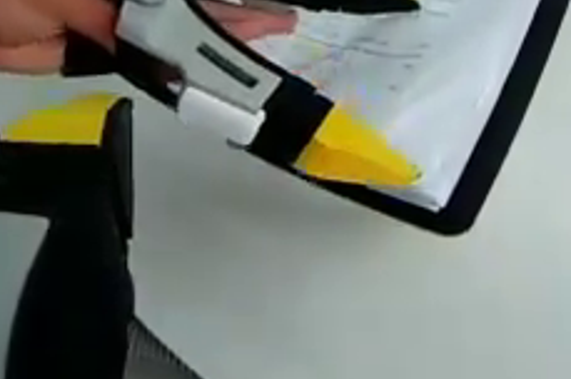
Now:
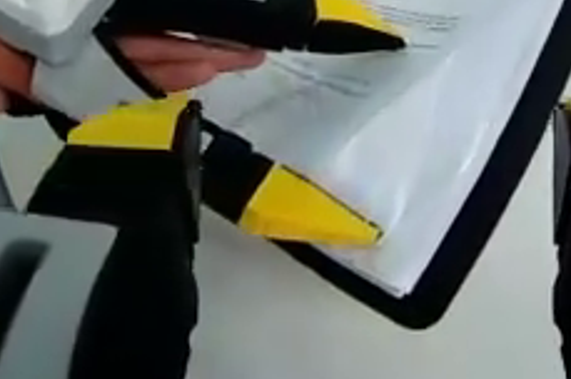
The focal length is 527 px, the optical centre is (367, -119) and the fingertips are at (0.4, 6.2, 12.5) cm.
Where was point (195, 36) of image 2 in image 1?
out of view
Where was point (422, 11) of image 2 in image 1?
out of view
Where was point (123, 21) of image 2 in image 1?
out of view
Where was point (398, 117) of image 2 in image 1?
[419, 69]
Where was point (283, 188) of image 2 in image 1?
[340, 124]
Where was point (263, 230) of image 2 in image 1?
[314, 168]
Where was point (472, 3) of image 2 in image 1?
out of view
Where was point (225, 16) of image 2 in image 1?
out of view
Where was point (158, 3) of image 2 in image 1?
out of view
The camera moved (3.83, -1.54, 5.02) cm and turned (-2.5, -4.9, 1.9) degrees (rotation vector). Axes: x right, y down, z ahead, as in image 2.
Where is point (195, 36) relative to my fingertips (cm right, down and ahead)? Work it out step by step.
Same point in image 1: out of view, so can't triangulate
Depth by eye ≈ 22.2 cm
Right of the camera ≈ -7.8 cm
Down from the camera ≈ 7.0 cm
From the fingertips = (right, down, depth) - fingertips = (-7.8, 7.0, 22.2) - (0.4, 6.2, 12.5) = (-8.2, 0.8, 9.7) cm
Between the fingers? no
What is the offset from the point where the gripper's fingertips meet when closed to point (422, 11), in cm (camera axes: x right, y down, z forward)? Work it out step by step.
Same point in image 1: out of view, so can't triangulate
Depth by eye ≈ 25.5 cm
Right of the camera = (x - centre x) * depth / focal length = (422 - 367) * 25.5 / 527 = 2.7 cm
Down from the camera = (y - centre y) * depth / focal length = (11 - (-119)) * 25.5 / 527 = 6.3 cm
From the fingertips = (right, down, depth) - fingertips = (2.7, 6.3, 25.5) - (0.4, 6.2, 12.5) = (2.3, 0.1, 13.0) cm
Between the fingers? no
